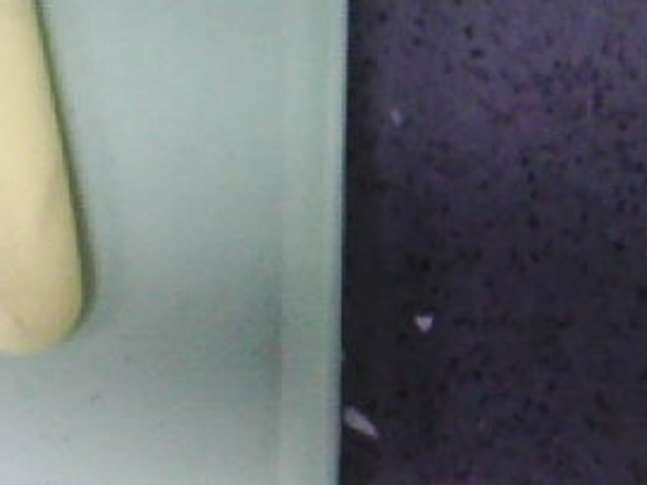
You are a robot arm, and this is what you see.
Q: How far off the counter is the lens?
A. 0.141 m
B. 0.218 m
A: B.
